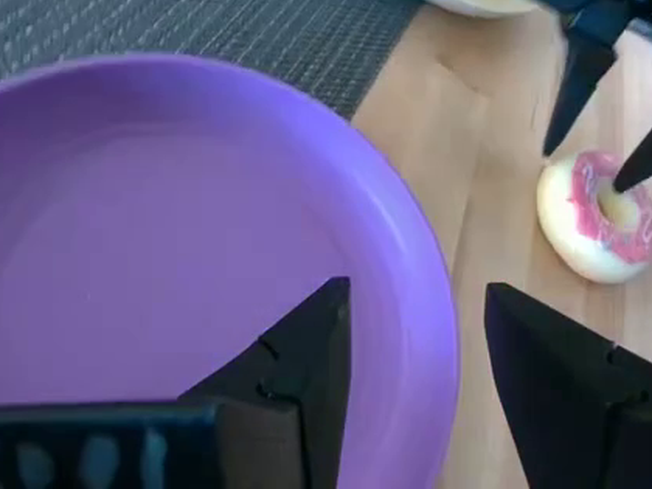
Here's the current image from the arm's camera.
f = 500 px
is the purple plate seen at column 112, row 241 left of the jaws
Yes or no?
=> Yes
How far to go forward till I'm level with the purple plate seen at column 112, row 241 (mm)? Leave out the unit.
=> 68
